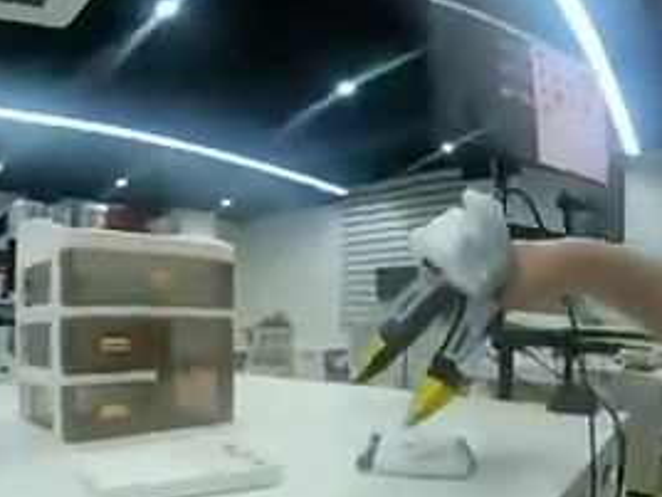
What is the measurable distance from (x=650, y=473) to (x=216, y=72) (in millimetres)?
3790

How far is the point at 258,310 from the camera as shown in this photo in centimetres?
624.8

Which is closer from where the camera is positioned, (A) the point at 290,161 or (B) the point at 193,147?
(B) the point at 193,147

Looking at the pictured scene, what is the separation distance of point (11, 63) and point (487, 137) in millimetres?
3287

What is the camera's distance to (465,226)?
0.414 m

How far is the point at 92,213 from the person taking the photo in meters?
5.242

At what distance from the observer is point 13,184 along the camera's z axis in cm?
495.6

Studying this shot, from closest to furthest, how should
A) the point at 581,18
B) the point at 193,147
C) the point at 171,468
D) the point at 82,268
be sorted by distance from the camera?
the point at 171,468
the point at 82,268
the point at 581,18
the point at 193,147

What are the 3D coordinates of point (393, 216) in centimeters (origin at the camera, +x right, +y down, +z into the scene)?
(70.3, -37.0, 579.9)

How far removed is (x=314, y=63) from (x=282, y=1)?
2.564ft

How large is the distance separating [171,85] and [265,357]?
2.319 metres

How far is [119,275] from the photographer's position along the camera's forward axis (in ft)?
1.651

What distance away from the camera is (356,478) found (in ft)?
1.305

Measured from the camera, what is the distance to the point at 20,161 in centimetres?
453.8

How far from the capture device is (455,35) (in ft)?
3.474

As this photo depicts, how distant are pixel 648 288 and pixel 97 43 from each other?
3.460m

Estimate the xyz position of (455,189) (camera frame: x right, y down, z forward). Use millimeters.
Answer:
(1361, -681, 5576)

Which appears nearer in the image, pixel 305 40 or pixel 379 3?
pixel 379 3

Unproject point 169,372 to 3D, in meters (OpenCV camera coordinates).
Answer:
(-0.176, 0.133, 0.537)

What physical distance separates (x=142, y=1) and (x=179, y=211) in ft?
12.067

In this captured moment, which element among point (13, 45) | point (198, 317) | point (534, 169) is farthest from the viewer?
point (13, 45)

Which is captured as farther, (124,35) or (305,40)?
(305,40)

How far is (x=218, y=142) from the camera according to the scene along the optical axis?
485.3 centimetres
